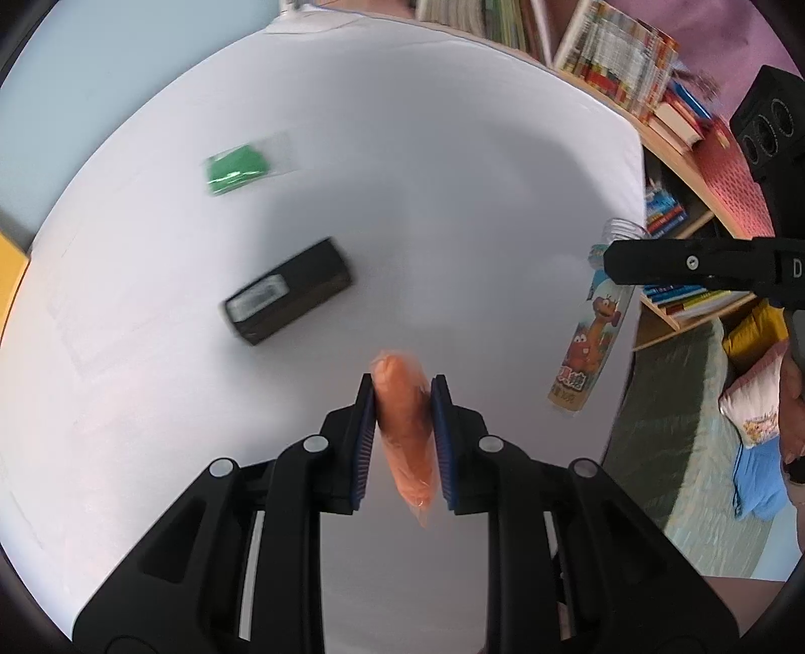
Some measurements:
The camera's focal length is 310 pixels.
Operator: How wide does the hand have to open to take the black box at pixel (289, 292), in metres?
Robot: ~0.035 m
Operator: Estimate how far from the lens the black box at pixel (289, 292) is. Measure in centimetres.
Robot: ~17.7 cm
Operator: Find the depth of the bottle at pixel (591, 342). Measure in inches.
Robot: ~5.1 in
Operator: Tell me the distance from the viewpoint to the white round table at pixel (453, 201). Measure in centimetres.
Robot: ~23.5 cm
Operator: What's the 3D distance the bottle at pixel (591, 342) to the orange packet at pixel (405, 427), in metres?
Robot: ~0.097 m
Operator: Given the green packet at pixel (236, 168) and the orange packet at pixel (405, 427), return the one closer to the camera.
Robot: The orange packet
